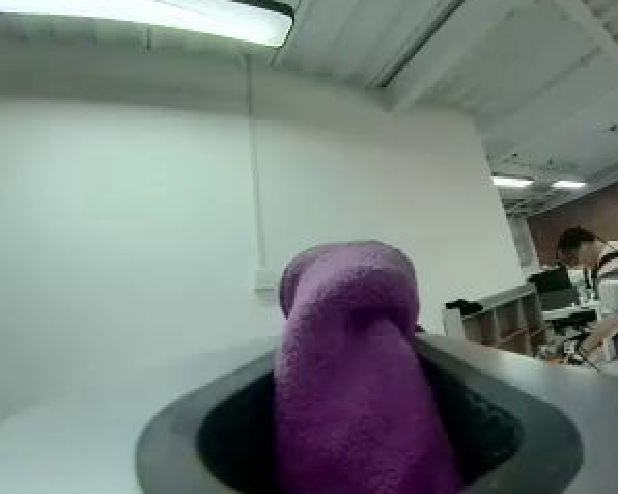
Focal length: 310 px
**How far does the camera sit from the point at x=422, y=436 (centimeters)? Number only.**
7.8

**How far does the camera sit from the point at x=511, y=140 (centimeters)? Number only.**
285.6

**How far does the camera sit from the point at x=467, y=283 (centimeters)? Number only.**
182.6

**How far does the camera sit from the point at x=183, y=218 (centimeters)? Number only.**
130.0

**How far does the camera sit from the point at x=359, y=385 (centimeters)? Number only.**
8.6

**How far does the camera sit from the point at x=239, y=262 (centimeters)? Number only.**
135.3

